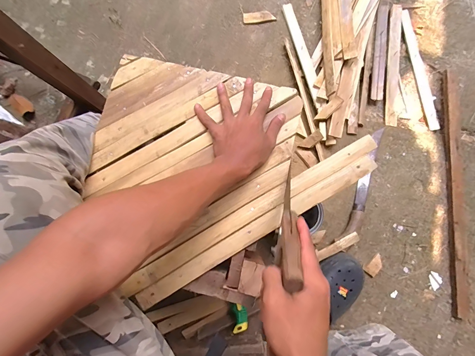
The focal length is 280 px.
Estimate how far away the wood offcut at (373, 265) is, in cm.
70.5
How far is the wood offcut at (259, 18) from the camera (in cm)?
84.2
